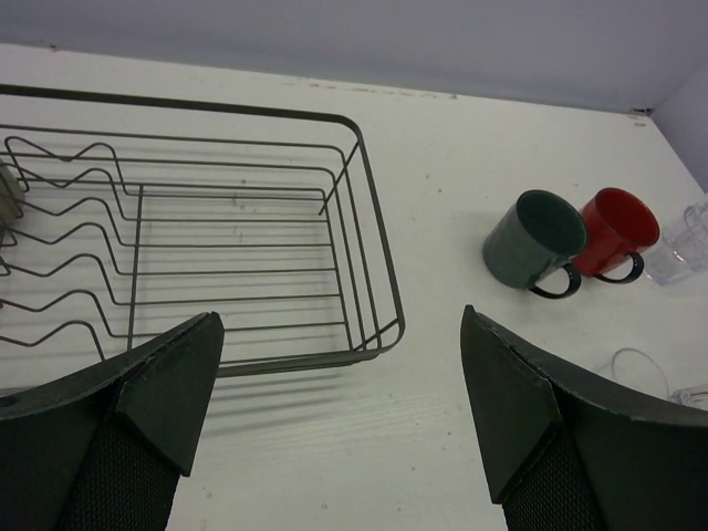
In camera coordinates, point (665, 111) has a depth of 34.1 in.
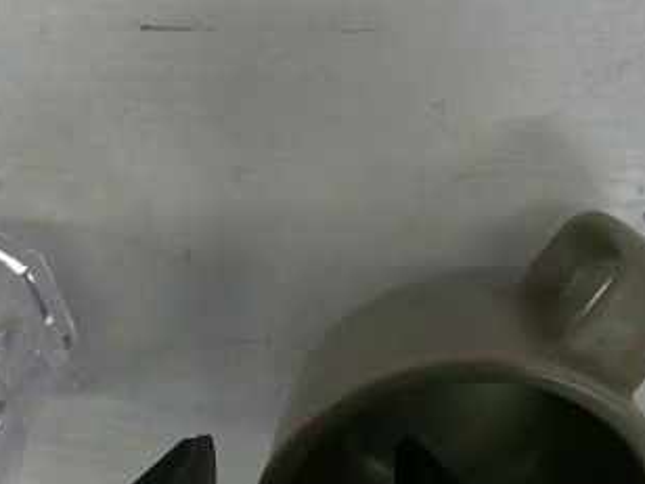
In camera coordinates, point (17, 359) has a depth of 6.6 in.
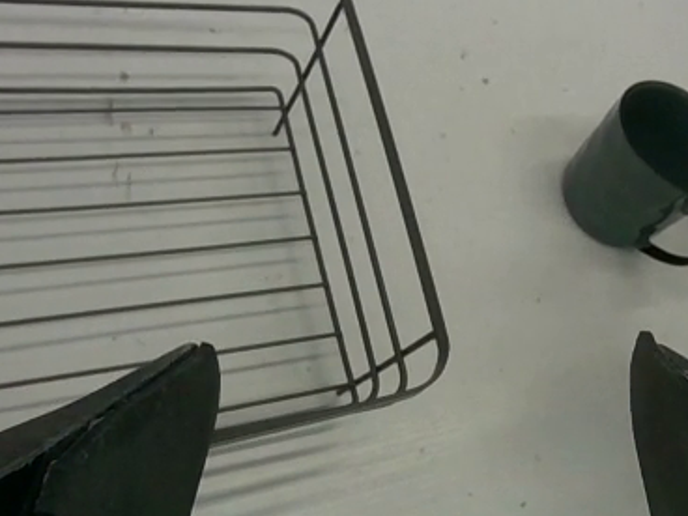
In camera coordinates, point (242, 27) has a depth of 20.2 in.
